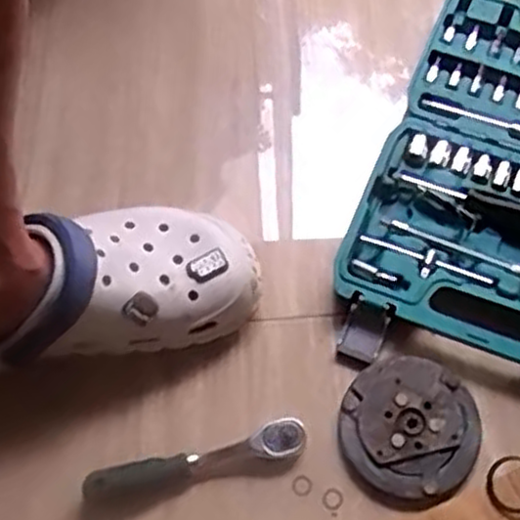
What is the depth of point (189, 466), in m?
0.515
